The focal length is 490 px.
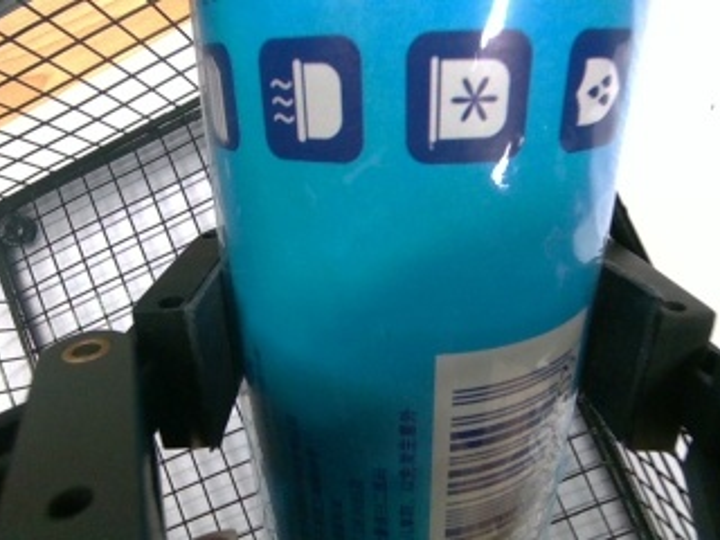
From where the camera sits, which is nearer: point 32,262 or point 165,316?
point 165,316

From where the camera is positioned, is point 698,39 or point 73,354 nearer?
point 73,354

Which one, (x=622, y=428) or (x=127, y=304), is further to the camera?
(x=127, y=304)

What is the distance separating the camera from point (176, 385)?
0.078 meters

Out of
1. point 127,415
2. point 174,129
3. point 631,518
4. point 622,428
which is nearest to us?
point 127,415

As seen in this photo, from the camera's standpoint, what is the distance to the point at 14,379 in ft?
0.685

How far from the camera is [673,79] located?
0.596ft

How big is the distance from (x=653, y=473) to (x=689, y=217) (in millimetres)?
96

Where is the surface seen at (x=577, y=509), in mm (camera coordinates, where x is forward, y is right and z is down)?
(180, 81, 90)

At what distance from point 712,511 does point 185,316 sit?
79mm

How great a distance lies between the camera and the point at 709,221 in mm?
178

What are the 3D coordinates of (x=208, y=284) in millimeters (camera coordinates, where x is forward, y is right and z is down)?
(81, -25, 2)

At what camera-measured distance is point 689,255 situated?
7.02 inches

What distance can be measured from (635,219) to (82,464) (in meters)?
0.189

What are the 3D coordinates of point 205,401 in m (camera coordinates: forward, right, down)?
(0.080, -0.025, 0.021)

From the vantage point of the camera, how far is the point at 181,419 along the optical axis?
8.1cm

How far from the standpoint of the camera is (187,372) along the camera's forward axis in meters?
0.077

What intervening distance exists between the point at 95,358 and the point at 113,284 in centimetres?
15.6

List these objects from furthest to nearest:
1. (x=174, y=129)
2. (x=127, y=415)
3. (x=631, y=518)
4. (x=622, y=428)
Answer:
(x=174, y=129) → (x=631, y=518) → (x=622, y=428) → (x=127, y=415)

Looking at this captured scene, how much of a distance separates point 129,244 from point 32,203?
4.9cm

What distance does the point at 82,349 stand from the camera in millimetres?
72

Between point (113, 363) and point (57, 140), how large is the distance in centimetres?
16.3

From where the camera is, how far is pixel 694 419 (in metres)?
0.074
